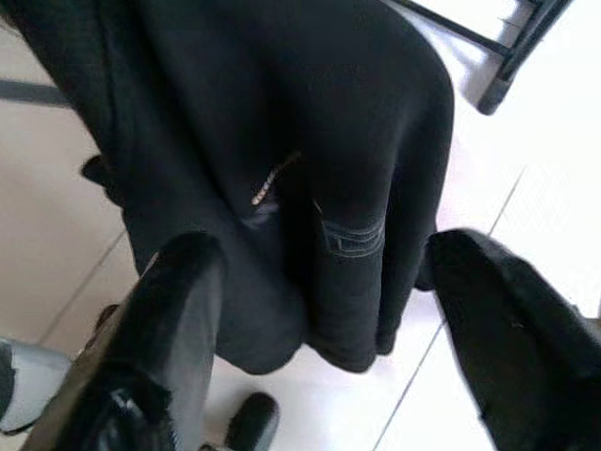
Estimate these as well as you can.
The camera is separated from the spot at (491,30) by 690 millimetres.
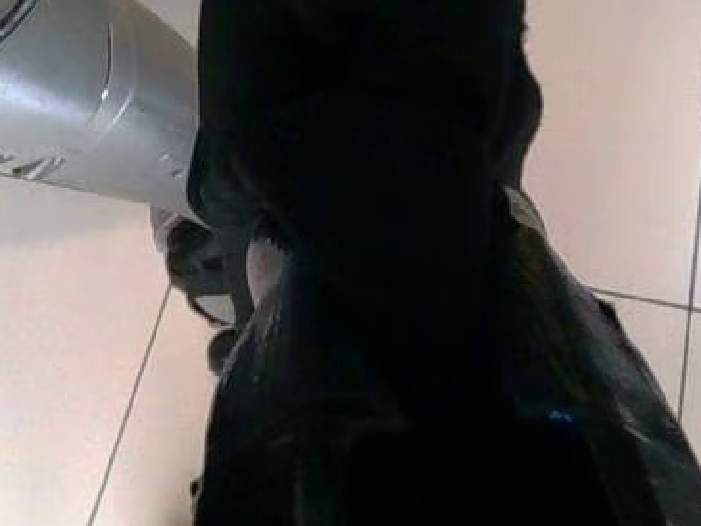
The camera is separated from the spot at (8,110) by 270 millimetres.
